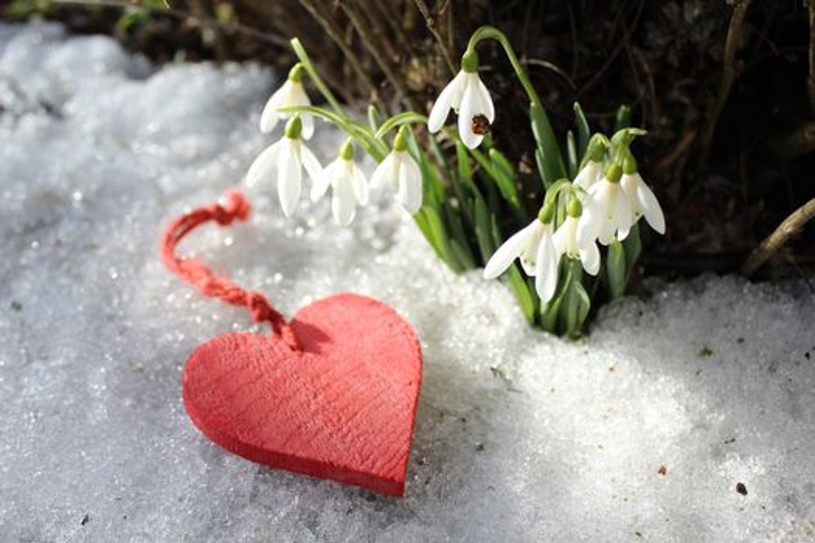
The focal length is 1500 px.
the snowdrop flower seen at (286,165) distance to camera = 38.3 cm
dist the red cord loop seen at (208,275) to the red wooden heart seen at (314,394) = 6.5 cm
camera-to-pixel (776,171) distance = 45.6 cm
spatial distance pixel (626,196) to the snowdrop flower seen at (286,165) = 8.7 cm
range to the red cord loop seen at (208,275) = 44.6 cm
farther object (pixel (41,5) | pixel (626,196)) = pixel (41,5)
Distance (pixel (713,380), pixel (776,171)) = 7.9 cm
